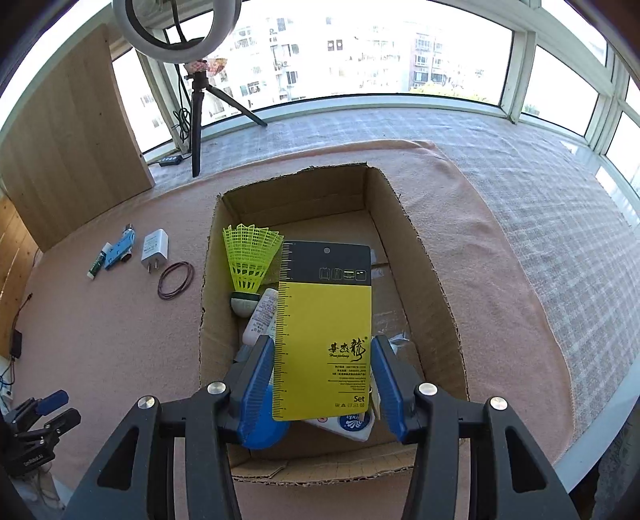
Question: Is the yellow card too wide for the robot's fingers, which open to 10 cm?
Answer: No.

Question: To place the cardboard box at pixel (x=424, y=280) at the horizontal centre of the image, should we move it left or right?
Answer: left

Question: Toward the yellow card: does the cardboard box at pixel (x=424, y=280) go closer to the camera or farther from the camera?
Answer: closer

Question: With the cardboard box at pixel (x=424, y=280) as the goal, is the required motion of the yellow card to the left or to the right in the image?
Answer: right

